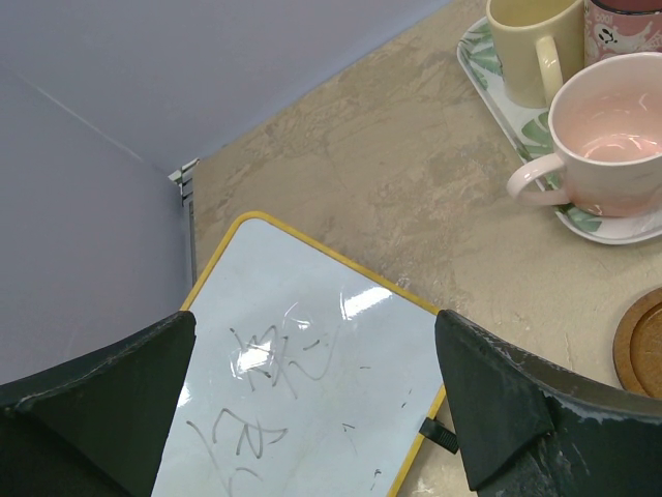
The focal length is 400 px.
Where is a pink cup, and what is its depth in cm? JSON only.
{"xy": [605, 113], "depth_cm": 31.2}
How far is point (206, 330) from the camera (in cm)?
31.1
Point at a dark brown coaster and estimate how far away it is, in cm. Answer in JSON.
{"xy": [637, 341], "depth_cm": 27.8}
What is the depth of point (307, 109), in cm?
56.5
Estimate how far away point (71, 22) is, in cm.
45.7
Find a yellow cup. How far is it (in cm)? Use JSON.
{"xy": [536, 33], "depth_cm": 31.6}
